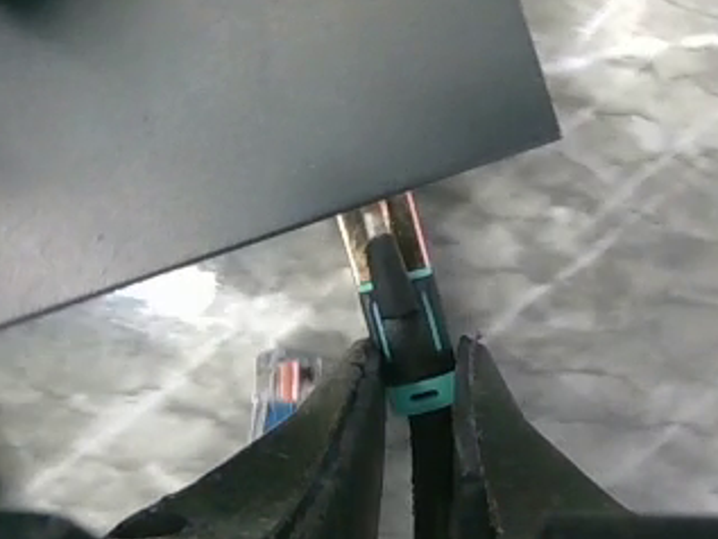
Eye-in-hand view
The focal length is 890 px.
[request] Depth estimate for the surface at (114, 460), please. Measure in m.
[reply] About 0.162 m
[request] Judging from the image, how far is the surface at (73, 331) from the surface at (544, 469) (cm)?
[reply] About 9.7 cm
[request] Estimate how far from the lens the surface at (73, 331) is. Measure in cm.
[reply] About 15.8 cm
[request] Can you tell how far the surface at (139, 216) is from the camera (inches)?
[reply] About 4.9 in
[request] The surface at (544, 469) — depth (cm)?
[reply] About 8.9 cm
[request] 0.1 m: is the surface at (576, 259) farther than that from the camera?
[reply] Yes
